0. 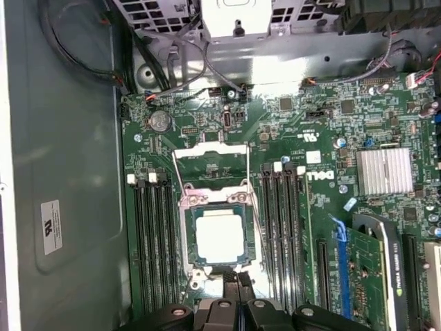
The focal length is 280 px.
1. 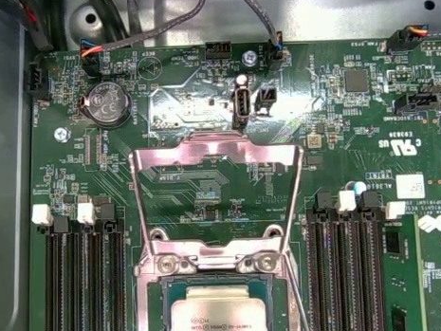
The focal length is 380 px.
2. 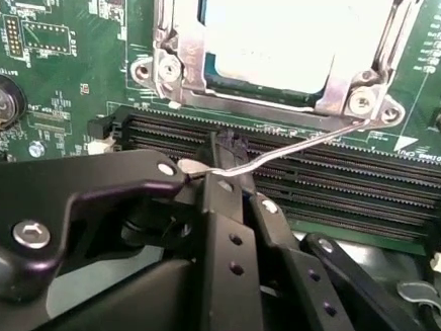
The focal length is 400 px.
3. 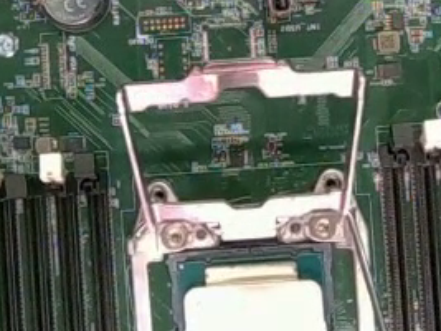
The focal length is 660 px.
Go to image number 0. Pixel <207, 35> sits 19.6 cm from the camera.
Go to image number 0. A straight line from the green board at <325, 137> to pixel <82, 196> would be 21.6 cm long.
